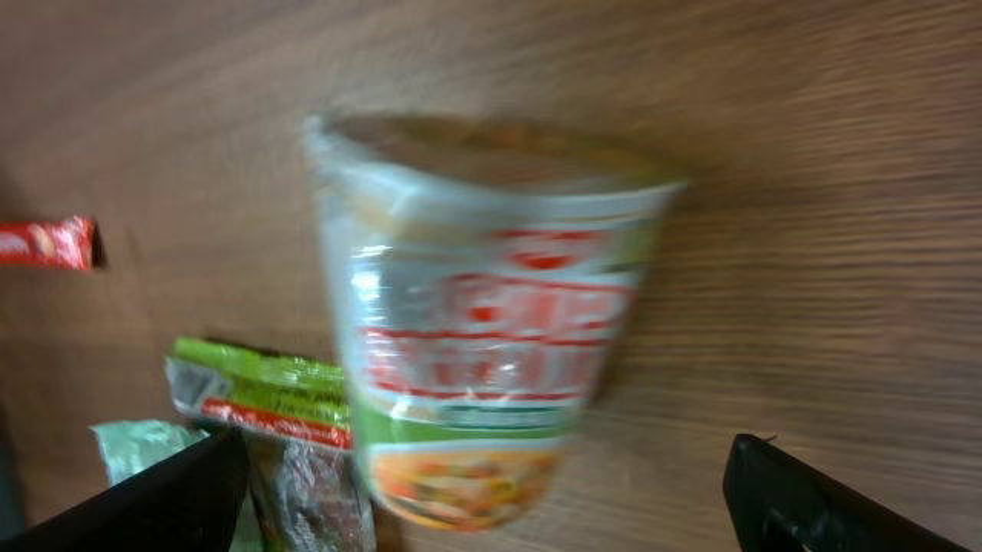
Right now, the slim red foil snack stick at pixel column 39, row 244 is 39.2 centimeters from the gripper tips.
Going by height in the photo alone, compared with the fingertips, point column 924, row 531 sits lower.
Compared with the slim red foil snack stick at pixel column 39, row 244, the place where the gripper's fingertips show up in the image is lower.
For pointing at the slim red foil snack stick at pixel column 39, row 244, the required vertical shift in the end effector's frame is down.
